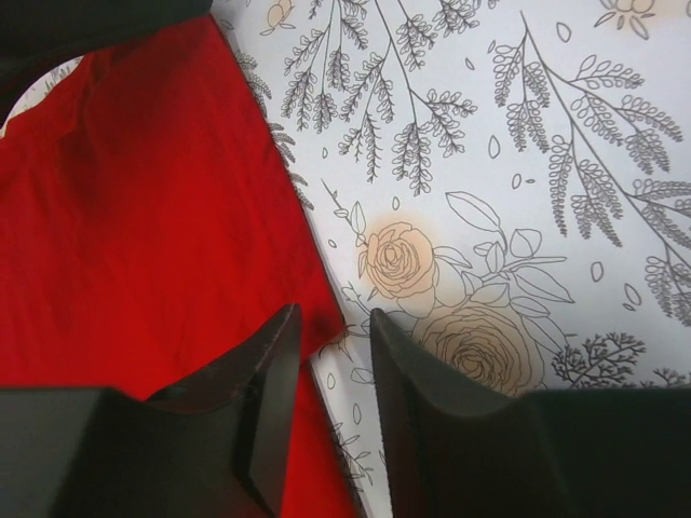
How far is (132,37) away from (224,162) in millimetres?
60

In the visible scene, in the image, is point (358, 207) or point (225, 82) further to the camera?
point (225, 82)

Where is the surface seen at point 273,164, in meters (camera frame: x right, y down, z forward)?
(-0.026, -0.041, 0.177)

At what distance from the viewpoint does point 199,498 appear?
5.2cm

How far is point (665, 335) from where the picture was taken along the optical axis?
109mm

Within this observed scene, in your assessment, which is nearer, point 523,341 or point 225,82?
point 523,341

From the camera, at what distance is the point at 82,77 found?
24.4 cm

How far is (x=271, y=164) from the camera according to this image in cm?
17.8

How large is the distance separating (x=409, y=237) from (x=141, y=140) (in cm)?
14.8

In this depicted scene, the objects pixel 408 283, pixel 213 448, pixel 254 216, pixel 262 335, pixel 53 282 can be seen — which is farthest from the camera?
pixel 53 282

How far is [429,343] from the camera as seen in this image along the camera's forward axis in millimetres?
143

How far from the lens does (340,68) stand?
6.42 inches

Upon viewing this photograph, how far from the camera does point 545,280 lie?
124 mm

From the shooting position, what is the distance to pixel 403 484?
2.59 inches

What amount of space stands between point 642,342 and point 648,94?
0.066 meters

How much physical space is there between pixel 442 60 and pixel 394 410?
118 mm

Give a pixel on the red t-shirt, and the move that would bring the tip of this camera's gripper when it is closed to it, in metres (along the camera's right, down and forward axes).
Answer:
[140, 217], offset (-0.101, -0.042, 0.071)

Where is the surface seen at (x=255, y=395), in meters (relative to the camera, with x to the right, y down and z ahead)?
(-0.014, 0.023, 0.073)
